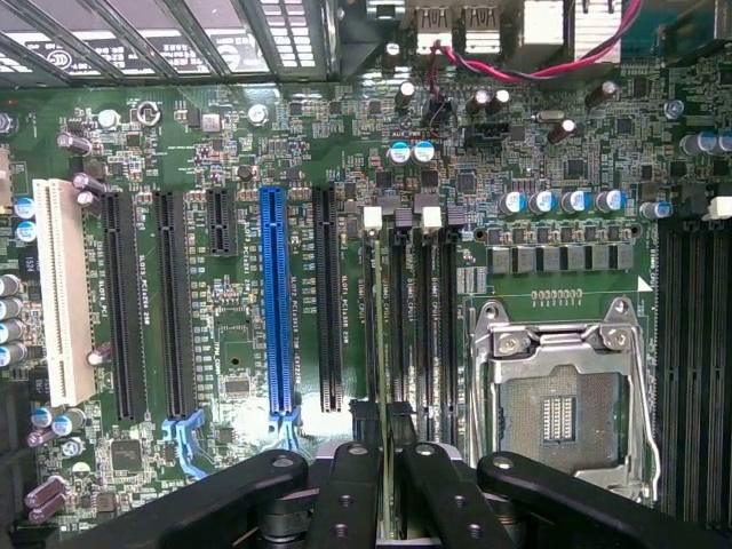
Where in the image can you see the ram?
[380, 343]

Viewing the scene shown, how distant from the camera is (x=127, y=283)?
0.592 feet

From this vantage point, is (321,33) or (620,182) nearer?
(321,33)

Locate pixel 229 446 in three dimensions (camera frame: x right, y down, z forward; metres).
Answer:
(-0.057, 0.070, 0.189)

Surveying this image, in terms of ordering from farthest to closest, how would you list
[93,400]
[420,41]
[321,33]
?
[93,400] > [420,41] > [321,33]

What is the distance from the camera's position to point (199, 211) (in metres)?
0.182

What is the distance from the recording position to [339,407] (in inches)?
7.39

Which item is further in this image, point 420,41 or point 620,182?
point 620,182

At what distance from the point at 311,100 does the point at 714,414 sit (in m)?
0.218

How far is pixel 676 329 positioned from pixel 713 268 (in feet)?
0.099

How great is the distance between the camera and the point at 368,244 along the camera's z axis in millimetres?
184

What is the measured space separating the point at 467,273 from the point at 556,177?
0.179 feet

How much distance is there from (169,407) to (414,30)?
0.582ft

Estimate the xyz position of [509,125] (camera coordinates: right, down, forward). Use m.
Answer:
(0.057, -0.061, 0.178)

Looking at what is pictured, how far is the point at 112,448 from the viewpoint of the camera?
187 mm

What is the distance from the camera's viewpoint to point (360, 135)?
0.182 metres

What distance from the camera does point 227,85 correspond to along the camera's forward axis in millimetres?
179

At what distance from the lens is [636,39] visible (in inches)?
6.98
